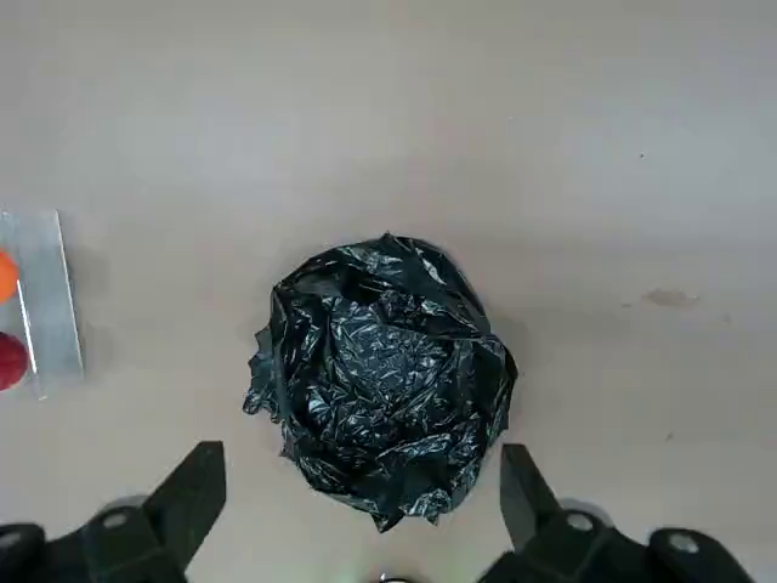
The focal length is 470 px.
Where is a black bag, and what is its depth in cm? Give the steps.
Location: (384, 375)
Edges: (293, 272), (473, 482)
Span in the image = √((473 − 293)² + (482 − 272)²) = 277 px
True span ≈ 36.1 cm
Distance from the camera = focal length × true span / span in the image = 470 × 36.1 / 277 = 61.3 cm
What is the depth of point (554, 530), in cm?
9.4
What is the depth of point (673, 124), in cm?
57.9
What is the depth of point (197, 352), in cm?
64.5
